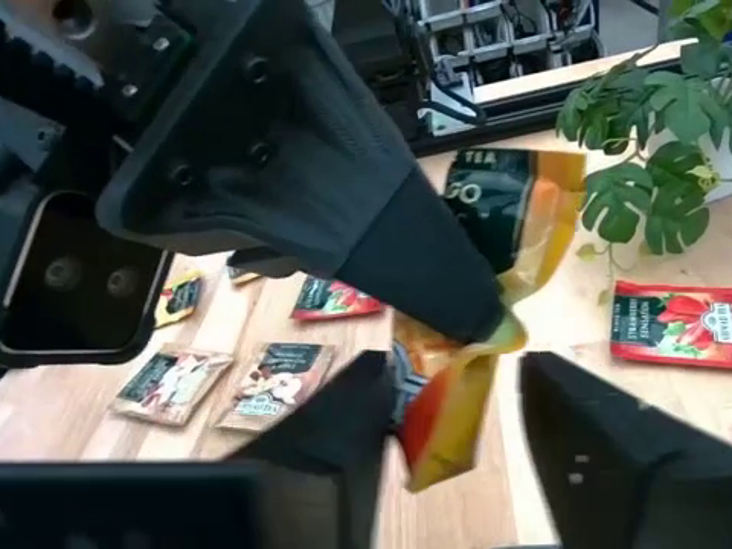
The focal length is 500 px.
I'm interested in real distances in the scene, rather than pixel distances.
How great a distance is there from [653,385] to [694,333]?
0.142 ft

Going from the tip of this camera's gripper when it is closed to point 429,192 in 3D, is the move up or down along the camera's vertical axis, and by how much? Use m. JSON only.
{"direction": "up", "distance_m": 0.035}

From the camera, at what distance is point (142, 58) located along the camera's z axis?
0.092 m

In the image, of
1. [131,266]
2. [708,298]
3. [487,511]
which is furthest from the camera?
[708,298]

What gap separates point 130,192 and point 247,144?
24 millimetres

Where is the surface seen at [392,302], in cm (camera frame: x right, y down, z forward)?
(0.6, 0.6, 9.8)

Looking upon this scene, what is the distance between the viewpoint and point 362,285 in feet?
0.325

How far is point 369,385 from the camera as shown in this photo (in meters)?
0.082

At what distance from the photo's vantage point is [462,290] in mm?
97

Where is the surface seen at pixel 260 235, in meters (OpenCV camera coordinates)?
(-0.021, -0.008, 0.102)

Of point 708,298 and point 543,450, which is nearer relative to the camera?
point 543,450

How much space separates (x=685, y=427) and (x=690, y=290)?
277 millimetres

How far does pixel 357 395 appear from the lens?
0.078m

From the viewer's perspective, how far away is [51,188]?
11.9 centimetres

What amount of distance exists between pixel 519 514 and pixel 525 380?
0.163 metres

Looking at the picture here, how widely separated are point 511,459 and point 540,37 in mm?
2083

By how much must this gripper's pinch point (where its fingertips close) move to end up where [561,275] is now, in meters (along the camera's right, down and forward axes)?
(0.120, -0.018, 0.233)

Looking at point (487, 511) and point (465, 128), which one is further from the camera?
point (465, 128)

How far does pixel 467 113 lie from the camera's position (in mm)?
546

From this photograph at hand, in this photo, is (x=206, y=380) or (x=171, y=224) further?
(x=206, y=380)

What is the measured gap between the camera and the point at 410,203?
0.098m

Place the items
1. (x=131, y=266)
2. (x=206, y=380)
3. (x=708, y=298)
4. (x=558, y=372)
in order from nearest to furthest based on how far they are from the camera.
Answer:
(x=558, y=372)
(x=131, y=266)
(x=708, y=298)
(x=206, y=380)

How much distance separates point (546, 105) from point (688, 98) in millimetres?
242

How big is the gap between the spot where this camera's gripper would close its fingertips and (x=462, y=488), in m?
0.165

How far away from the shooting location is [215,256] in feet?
1.673

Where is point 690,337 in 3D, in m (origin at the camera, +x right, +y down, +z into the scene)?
(0.184, 0.036, 0.265)

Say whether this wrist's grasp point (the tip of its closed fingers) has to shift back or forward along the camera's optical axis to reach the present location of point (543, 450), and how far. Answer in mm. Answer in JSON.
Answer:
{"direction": "back", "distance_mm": 21}
